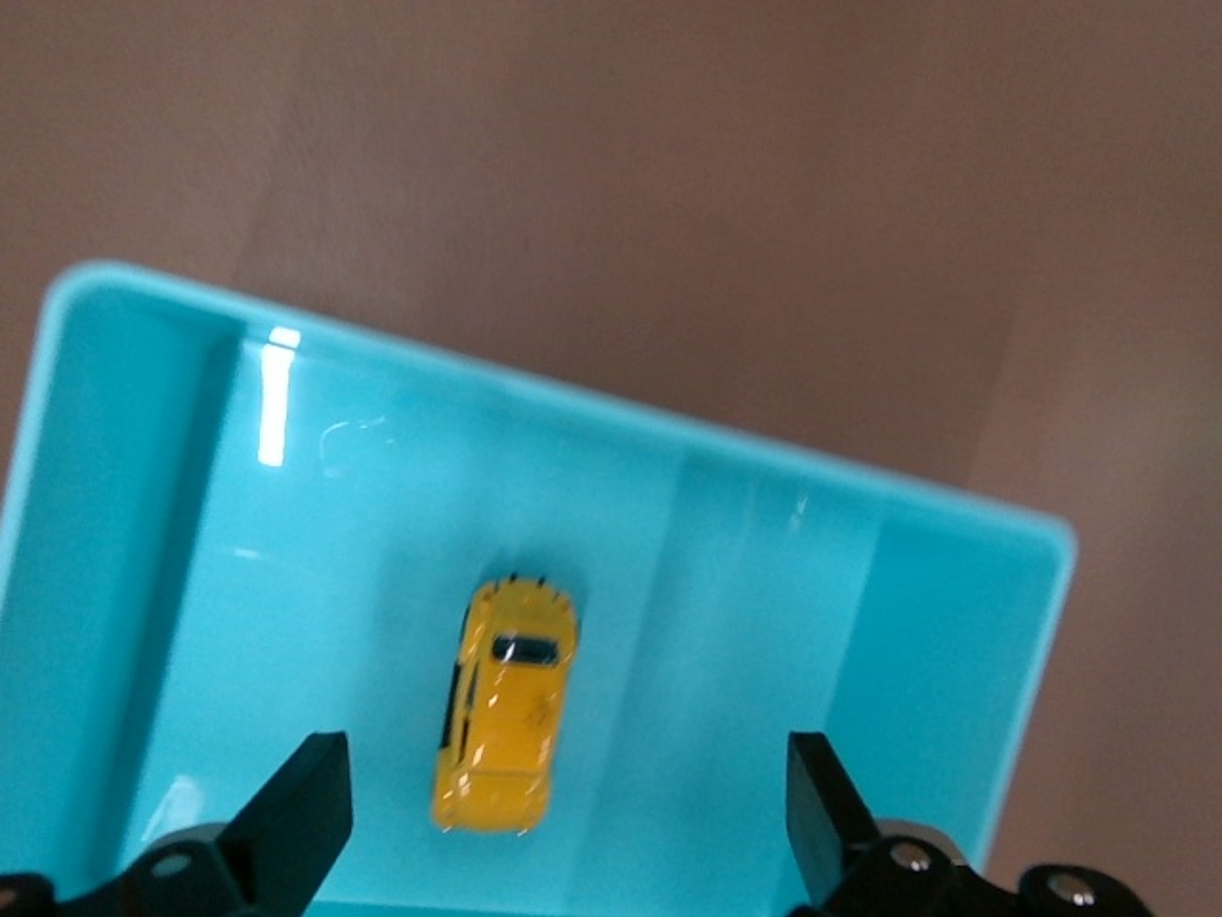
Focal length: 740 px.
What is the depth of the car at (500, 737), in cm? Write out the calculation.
Real span ≈ 9.9 cm
Endpoints: (483, 831), (530, 578)
Apparent span = sqrt((530 - 483)^2 + (831 - 578)^2) = 257 px
Distance = focal length * real span / apparent span = 740 * 9.9 / 257 = 28.5 cm
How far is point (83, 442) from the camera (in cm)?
19.9
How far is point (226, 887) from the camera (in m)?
0.099
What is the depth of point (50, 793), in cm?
23.0
